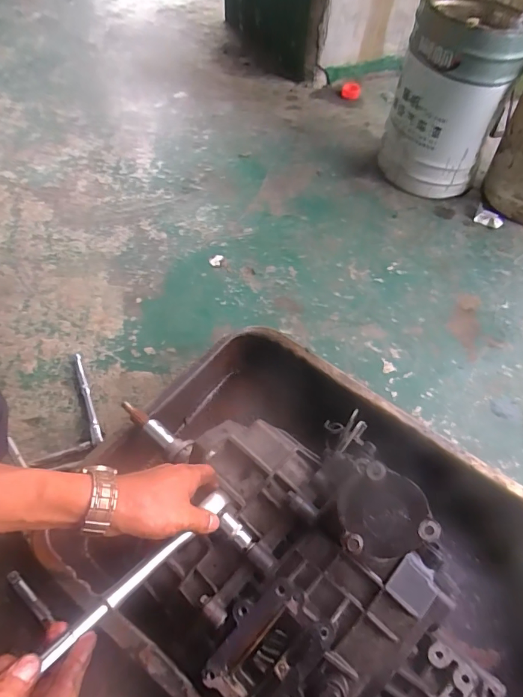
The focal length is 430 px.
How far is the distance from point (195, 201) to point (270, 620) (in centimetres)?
87.8

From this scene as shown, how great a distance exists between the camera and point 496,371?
30.30 inches

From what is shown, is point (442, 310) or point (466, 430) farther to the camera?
point (442, 310)

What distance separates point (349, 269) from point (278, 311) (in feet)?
0.617

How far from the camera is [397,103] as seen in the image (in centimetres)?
99.6

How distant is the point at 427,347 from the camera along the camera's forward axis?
0.785 m

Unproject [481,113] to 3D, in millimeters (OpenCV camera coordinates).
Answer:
(444, -467, 888)

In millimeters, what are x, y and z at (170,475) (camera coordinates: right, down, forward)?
(-79, 111, 365)

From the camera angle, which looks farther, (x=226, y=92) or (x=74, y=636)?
(x=226, y=92)

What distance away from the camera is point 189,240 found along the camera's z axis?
3.119ft

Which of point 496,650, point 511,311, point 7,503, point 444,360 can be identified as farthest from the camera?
point 511,311

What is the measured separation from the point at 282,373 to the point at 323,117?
2.932ft

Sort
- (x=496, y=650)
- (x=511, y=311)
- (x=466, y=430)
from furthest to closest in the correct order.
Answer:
(x=511, y=311), (x=466, y=430), (x=496, y=650)

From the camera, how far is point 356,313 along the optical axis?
83.7cm

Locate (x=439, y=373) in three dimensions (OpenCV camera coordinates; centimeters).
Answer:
(32.2, 4.7, 75.3)

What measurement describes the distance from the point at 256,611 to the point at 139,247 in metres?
0.747

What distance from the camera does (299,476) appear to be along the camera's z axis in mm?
451

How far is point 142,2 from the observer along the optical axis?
1.611 meters

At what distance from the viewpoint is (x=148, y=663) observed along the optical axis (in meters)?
0.419

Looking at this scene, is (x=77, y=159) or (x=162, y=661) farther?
(x=77, y=159)

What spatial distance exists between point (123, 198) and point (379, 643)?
3.220 feet

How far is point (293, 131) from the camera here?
1207 mm

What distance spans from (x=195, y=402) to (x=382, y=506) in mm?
392
